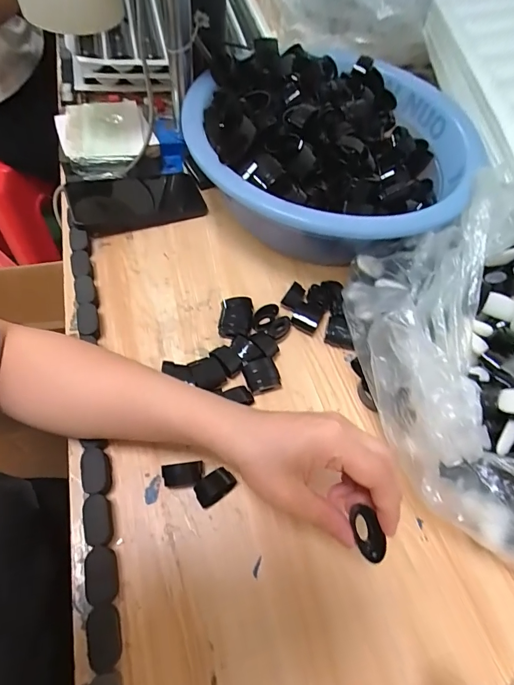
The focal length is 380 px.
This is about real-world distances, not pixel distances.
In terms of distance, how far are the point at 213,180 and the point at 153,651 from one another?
0.388 meters

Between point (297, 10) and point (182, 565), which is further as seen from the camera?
point (297, 10)

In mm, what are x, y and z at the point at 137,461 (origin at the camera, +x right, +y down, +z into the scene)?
(-105, 104, 330)

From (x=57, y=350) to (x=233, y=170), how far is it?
23.5cm

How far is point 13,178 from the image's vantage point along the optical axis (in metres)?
0.786

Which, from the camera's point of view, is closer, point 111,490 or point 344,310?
point 111,490

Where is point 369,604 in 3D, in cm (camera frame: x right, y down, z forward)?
(8.2, 19.0, 27.3)

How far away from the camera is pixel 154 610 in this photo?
277 millimetres

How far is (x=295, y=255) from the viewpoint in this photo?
0.471 metres

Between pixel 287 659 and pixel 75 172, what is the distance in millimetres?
552

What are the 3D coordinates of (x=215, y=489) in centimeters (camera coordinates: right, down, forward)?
(-3.4, 12.1, 30.9)

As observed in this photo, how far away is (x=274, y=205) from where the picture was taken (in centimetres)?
35.6

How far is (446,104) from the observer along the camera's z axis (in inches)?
19.76

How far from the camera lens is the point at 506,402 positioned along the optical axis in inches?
12.52

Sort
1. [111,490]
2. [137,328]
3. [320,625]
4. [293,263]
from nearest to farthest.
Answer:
[320,625]
[111,490]
[137,328]
[293,263]

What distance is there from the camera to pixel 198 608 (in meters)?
0.280

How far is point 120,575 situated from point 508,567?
31.0 centimetres

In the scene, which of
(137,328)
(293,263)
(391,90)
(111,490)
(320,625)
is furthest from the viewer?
(391,90)

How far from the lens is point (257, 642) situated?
10.62 inches

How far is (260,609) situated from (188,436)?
0.143 m

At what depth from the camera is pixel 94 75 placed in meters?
0.594

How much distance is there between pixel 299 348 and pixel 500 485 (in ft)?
0.710

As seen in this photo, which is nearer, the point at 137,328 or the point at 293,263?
the point at 137,328
